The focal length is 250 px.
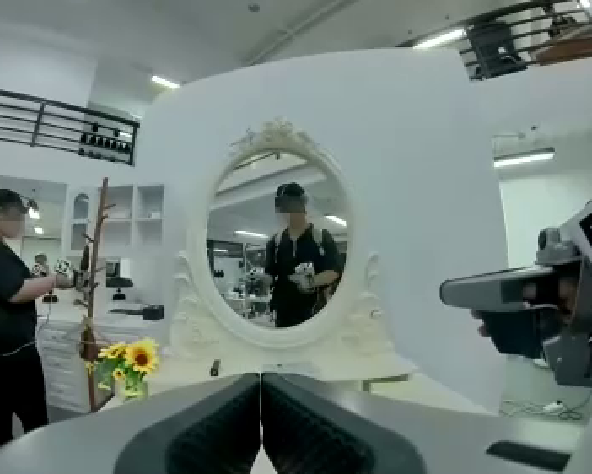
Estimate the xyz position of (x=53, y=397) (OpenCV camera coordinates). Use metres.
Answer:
(-1.919, 1.301, 1.268)

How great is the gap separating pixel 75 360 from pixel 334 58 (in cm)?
265.6

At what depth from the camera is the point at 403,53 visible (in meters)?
1.106

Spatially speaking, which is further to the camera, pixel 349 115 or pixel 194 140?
pixel 194 140

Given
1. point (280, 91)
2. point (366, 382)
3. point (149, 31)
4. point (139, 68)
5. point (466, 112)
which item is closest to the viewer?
point (366, 382)

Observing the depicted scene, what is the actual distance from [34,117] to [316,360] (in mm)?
4626

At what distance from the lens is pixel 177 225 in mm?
2008

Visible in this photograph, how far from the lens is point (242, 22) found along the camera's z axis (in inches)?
153.15

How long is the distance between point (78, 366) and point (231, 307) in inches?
64.65

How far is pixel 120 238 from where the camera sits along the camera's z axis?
1925 mm

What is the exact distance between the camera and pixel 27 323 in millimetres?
712

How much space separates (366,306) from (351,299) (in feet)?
0.186

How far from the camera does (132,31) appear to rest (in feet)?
10.417

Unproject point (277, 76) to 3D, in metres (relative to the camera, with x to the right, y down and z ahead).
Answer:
(-0.100, -1.103, 1.603)

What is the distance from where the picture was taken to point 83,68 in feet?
9.821

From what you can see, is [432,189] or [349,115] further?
[349,115]

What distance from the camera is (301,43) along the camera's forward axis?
14.857 ft

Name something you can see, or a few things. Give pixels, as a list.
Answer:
- mirror (284, 253)
